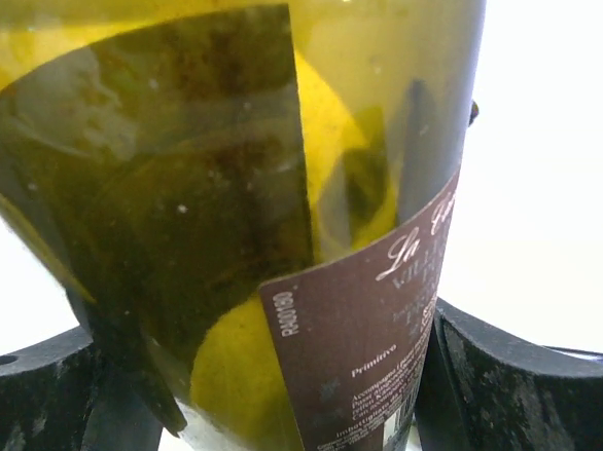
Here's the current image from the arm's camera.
Comparing how far the spot at column 220, row 403 and the bottle @ column 233, row 189 are from the camera, the nearer is the bottle @ column 233, row 189.
Comparing how far the spot at column 214, row 235 and the spot at column 457, row 438 are from the camera, the nearer is the spot at column 214, row 235.
Comparing how far the spot at column 131, row 404 and the spot at column 511, row 411 are from the camera, the nearer is the spot at column 511, row 411.
Comparing how far the spot at column 315, row 140 and the spot at column 602, row 228 are from the camera, the nearer is the spot at column 315, row 140.
distance from the bottle @ column 233, row 189 to the spot at column 602, row 228 is roughly 62.2 cm
